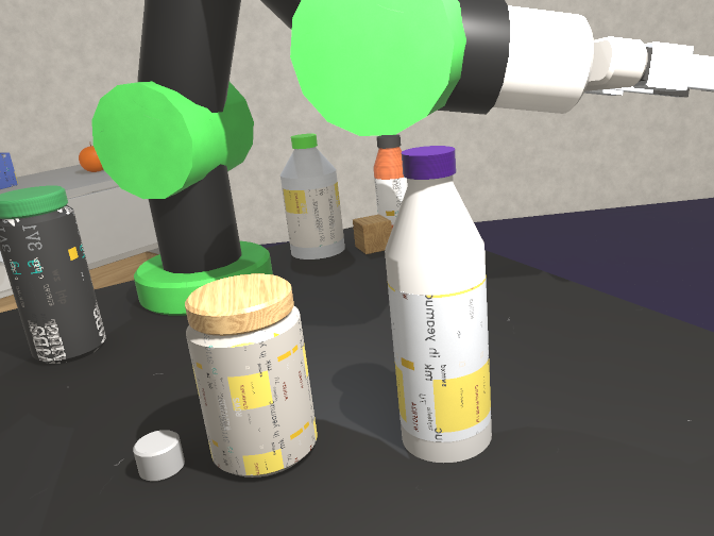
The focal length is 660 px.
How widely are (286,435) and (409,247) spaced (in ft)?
0.452

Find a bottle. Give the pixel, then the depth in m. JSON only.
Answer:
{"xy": [389, 177], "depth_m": 0.826}

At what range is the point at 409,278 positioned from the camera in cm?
36.3

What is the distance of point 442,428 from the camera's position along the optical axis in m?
0.390

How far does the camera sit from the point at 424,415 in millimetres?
391

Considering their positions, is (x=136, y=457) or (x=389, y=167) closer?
(x=136, y=457)

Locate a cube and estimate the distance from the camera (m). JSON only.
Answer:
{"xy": [372, 233], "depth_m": 0.785}

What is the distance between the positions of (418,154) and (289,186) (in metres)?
0.434

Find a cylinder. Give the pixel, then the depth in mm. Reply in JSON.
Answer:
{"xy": [158, 455], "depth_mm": 409}

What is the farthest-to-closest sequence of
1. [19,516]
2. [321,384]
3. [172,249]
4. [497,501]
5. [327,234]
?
[327,234] > [172,249] > [321,384] > [19,516] > [497,501]

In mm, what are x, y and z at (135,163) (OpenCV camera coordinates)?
(-207, -98, 632)

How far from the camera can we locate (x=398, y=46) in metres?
0.403

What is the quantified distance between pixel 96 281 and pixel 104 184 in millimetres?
257

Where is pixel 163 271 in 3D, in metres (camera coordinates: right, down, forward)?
(-0.200, 0.004, 0.695)

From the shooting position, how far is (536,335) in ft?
1.783

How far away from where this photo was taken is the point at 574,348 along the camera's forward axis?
515 mm

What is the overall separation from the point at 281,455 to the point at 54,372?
277 millimetres

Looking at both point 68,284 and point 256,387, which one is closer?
point 256,387

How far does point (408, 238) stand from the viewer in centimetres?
36.1

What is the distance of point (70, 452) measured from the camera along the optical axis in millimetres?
458
